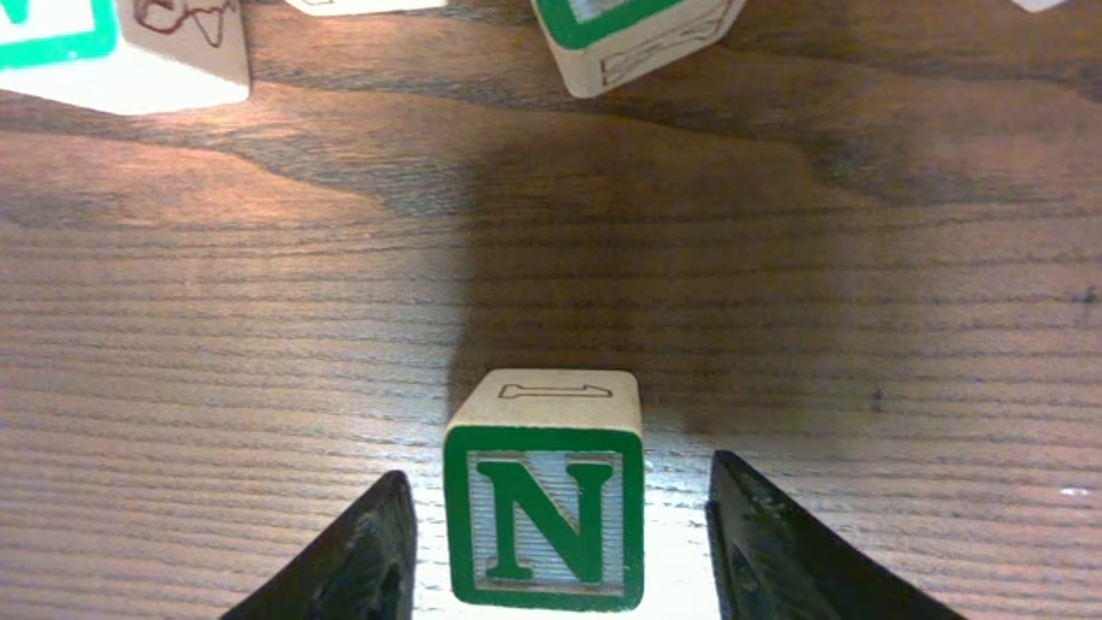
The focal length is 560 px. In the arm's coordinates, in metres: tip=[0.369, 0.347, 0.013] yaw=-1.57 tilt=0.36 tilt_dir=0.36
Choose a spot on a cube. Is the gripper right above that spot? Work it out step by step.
Cube: at (544, 429)
Spot straight below the gripper: (544, 512)
Offset right in the picture ≈ 0.001 m
Offset up in the picture ≈ 0.018 m
Picture right, in the arm's axes = (cos(yaw), sin(yaw)) = (cos(-1.57), sin(-1.57)) = (0.001, -1.000)
Picture up, in the arm's axes = (-sin(yaw), cos(yaw)) = (1.000, 0.001)
Move = offset right × picture right + offset up × picture up = 0.001 × (0.001, -1.000) + 0.018 × (1.000, 0.001) = (0.018, -0.001) m
New position = tip + move = (0.369, 0.347) + (0.018, -0.001) = (0.387, 0.346) m
Length of the move = √(0.018² + (-0.001)²) = 0.018 m
Lined up (within 0.02 m)? 0.018 < 0.02, so yes
